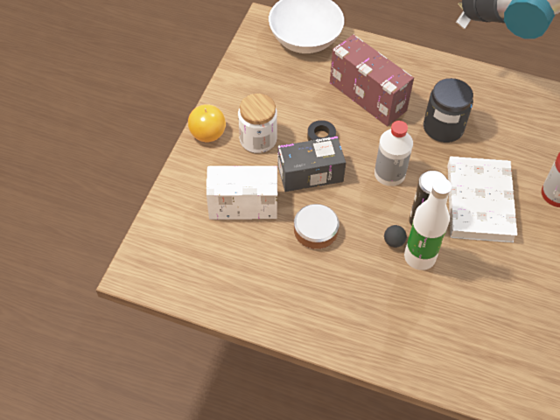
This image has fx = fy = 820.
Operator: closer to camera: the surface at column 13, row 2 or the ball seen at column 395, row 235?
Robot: ball seen at column 395, row 235
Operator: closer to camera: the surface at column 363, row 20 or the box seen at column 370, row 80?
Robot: box seen at column 370, row 80
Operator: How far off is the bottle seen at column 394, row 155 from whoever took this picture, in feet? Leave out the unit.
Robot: 5
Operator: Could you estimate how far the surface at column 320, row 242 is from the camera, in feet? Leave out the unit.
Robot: 5
